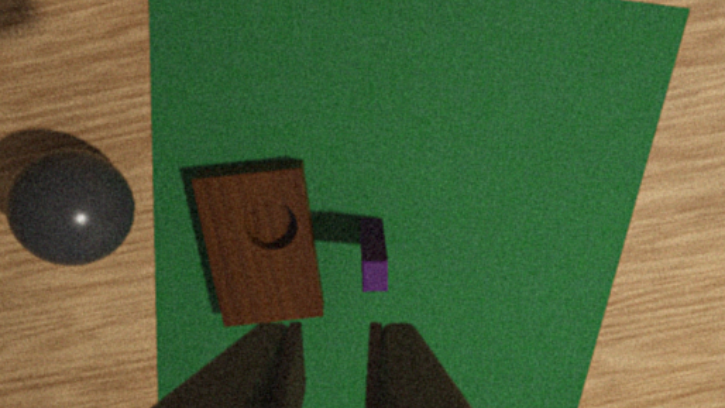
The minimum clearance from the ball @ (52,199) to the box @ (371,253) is 112 mm.
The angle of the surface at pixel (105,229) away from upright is 40 degrees.
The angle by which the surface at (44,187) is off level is 39 degrees.
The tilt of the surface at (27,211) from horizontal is 24 degrees.
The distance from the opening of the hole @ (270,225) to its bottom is 9 mm.
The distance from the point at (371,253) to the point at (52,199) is 144 mm.
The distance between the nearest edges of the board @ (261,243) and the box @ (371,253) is 25 mm.
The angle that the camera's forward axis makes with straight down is 19 degrees.
